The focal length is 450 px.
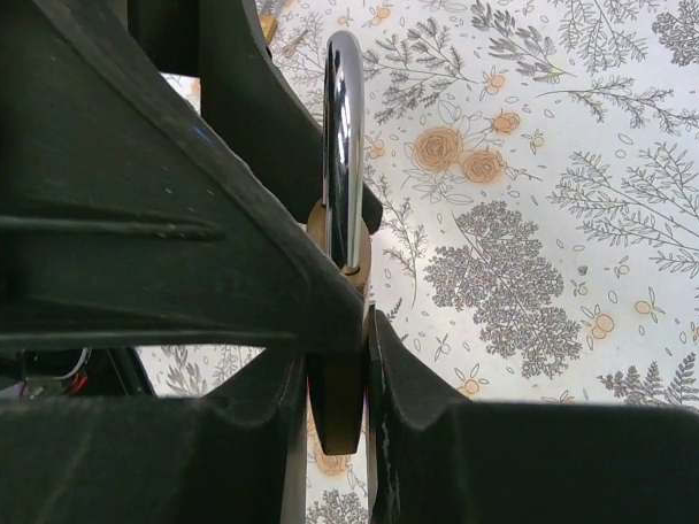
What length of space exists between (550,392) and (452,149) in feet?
0.634

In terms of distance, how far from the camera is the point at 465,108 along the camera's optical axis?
0.365 m

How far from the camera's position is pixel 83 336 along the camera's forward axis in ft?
0.280

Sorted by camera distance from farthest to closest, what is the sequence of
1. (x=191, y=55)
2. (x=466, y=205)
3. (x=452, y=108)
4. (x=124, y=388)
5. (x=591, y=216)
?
(x=124, y=388)
(x=452, y=108)
(x=466, y=205)
(x=591, y=216)
(x=191, y=55)

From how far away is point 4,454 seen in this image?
0.031m

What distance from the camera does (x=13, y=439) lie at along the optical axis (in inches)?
1.26

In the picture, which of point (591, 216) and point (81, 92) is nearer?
point (81, 92)

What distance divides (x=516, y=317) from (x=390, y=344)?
8.96 inches

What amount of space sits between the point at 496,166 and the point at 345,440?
0.932ft

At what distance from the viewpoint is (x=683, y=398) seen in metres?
0.266

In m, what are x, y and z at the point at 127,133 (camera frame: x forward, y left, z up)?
(0.078, 0.039, 0.022)

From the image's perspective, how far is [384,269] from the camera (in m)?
0.359

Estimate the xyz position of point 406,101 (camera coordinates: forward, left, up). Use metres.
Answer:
(0.388, -0.049, 0.138)

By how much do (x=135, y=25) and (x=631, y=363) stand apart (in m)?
0.311

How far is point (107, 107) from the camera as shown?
0.076 m

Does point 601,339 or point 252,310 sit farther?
point 601,339

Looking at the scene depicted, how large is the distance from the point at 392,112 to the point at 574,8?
0.522ft

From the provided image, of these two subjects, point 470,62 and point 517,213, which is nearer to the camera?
point 517,213

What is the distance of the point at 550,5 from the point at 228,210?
0.384 metres

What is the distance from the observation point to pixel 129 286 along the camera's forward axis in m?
0.089

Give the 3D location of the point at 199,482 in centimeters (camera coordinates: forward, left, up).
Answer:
(3.5, 1.2, -1.7)

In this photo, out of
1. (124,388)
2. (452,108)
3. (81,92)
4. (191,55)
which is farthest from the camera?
(124,388)

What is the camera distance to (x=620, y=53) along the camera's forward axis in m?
0.328
